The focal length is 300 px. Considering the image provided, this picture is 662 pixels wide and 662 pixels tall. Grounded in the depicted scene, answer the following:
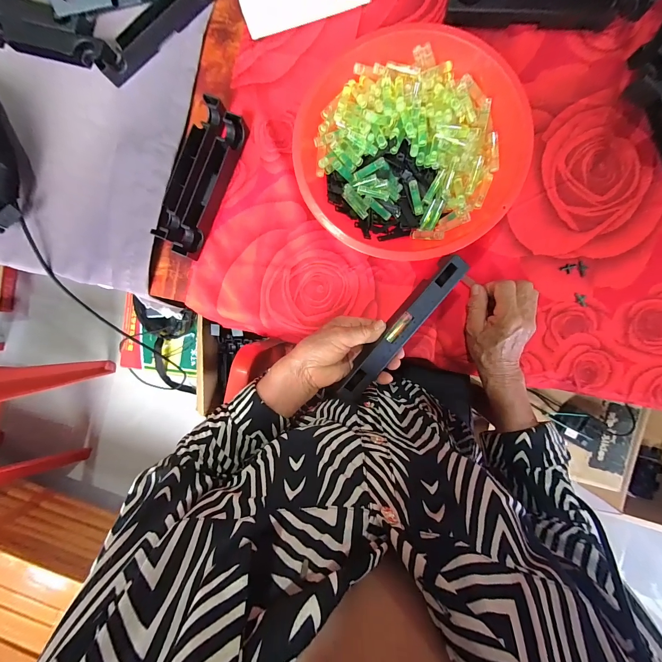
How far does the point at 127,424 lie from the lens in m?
1.151

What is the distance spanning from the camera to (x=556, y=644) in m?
0.165

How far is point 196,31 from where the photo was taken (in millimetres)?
421

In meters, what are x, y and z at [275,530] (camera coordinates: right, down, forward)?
(-0.037, 0.133, 0.199)

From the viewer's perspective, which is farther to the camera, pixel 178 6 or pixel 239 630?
pixel 178 6

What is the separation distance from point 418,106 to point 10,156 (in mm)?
573

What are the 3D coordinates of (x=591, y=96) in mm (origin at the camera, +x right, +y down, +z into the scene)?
(329, -296, 375)

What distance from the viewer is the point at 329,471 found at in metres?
0.231

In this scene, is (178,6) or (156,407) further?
(156,407)

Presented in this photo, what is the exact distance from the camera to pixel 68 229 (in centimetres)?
43.9

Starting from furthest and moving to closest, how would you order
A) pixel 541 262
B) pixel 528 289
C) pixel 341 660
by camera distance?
pixel 541 262 > pixel 528 289 > pixel 341 660

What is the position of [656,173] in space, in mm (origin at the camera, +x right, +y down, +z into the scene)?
(418, -203, 382)

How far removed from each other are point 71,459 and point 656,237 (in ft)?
5.087

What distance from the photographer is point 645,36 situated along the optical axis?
0.377 metres

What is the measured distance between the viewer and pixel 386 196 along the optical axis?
373 mm

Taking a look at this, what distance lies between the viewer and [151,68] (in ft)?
1.403

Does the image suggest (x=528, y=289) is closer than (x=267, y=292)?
Yes

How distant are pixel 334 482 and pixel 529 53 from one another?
1.820ft

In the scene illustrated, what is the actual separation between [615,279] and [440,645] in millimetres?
452

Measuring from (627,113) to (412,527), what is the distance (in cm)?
55.1

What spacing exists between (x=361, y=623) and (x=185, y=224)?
0.429 metres

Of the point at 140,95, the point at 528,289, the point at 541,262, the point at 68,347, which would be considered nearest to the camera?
the point at 528,289

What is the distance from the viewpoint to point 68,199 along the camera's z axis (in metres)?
0.441
